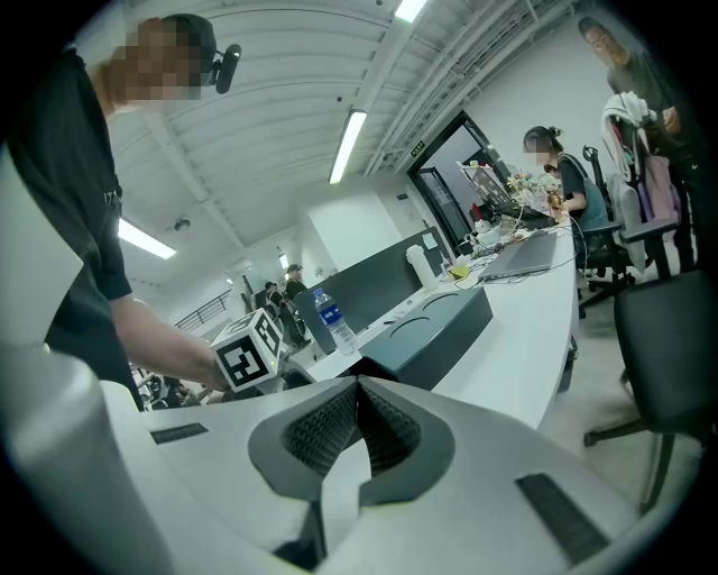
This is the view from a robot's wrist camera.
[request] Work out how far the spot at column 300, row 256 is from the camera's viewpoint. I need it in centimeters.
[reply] Looks like 375 cm.
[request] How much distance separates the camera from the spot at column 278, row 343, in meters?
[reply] Approximately 0.23 m.
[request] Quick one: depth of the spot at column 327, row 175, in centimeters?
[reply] Its depth is about 271 cm.
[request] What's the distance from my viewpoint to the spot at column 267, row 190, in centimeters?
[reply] Approximately 223 cm.
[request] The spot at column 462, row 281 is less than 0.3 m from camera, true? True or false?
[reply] False.
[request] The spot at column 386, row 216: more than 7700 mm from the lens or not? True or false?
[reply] False.
